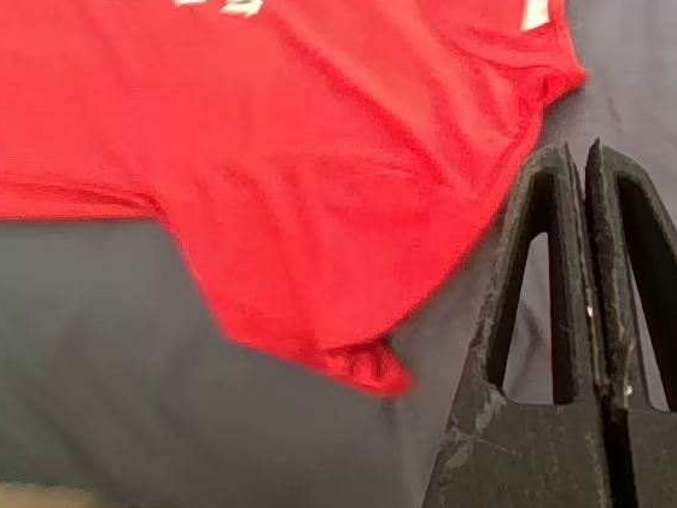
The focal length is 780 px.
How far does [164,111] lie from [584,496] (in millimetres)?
433

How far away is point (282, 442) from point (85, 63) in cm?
26.6

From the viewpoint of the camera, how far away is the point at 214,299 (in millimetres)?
417

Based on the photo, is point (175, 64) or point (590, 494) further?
point (175, 64)

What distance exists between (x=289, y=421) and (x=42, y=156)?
0.668 ft

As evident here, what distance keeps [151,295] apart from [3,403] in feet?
0.47

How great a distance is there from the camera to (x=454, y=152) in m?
0.41

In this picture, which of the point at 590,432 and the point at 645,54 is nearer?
the point at 590,432

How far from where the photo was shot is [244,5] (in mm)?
542

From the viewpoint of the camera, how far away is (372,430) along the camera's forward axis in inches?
16.08

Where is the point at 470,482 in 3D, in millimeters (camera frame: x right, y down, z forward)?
(14, 23, 81)

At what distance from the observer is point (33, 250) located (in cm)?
47.1

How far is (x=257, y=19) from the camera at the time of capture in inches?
20.80

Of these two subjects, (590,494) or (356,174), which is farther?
(356,174)

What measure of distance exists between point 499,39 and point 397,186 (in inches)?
5.35

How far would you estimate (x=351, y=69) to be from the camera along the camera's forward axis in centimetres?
47.4

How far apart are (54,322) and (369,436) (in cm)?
18.5

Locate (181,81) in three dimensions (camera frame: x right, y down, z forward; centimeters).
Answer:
(-9.2, -10.5, 49.7)

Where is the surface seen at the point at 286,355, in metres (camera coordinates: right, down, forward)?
(-0.023, 0.049, 0.400)

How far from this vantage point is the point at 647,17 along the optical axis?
1.566 ft

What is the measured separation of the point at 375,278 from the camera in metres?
0.39
